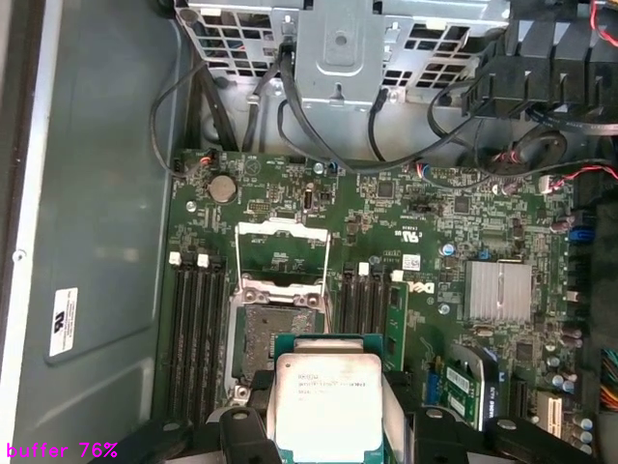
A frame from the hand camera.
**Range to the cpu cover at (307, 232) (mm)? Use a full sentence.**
In camera coordinates, the cpu cover at (307, 232) has a depth of 286 mm.

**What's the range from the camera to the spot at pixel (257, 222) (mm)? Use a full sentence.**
In camera coordinates, the spot at pixel (257, 222) has a depth of 289 mm.

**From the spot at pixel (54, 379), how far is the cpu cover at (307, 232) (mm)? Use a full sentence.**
The 3D distance between the spot at pixel (54, 379) and the cpu cover at (307, 232) comes to 175 mm.

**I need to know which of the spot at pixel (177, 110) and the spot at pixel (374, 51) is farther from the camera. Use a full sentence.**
For the spot at pixel (177, 110) versus the spot at pixel (374, 51), the deeper object is the spot at pixel (177, 110).

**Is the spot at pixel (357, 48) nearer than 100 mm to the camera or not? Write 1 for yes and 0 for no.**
0

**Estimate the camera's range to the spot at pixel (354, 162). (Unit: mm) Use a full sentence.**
The spot at pixel (354, 162) is at a depth of 289 mm.

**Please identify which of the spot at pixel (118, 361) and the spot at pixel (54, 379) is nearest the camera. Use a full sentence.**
Looking at the spot at pixel (118, 361) and the spot at pixel (54, 379), the camera sits closer to the spot at pixel (54, 379).

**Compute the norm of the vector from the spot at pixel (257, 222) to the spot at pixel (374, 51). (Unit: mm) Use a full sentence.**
Measured point to point, the spot at pixel (257, 222) and the spot at pixel (374, 51) are 142 mm apart.

